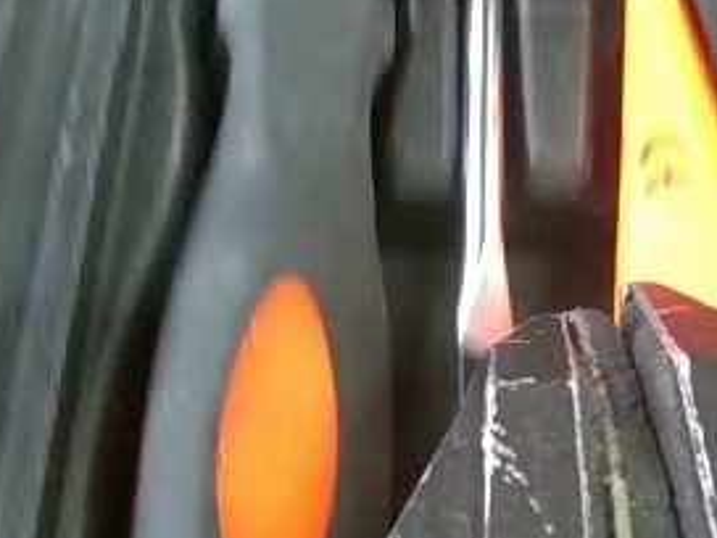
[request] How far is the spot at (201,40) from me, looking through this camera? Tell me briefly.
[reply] The spot at (201,40) has a depth from the camera of 125mm.
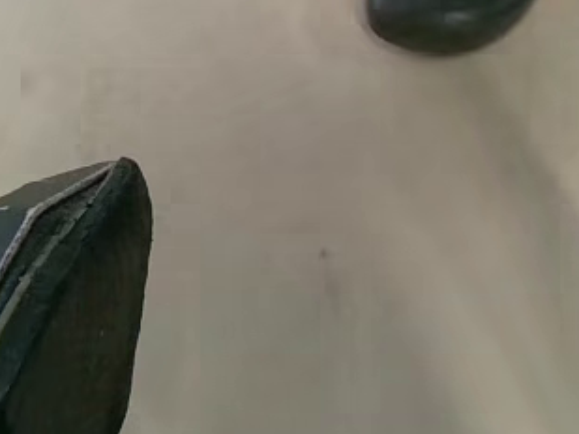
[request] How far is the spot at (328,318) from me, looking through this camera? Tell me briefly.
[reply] The spot at (328,318) has a depth from the camera of 123mm.
